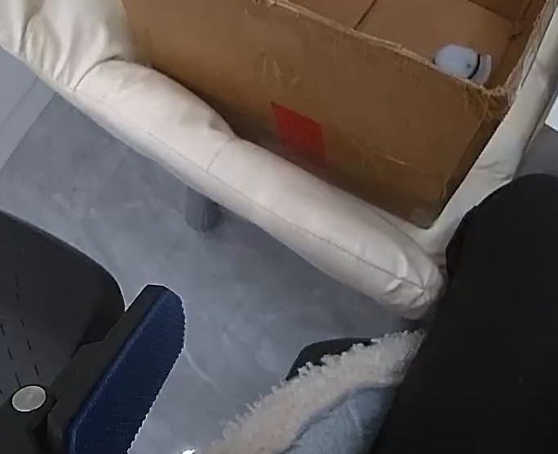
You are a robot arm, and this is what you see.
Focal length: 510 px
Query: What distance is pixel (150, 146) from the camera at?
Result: approx. 0.383 m
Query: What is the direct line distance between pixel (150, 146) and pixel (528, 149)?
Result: approx. 0.365 m
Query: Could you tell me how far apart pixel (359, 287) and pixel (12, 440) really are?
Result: approx. 0.294 m
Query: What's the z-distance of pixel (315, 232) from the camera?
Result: approx. 0.332 m
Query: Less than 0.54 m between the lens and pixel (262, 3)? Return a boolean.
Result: true
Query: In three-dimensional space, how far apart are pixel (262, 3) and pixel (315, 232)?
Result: approx. 0.149 m
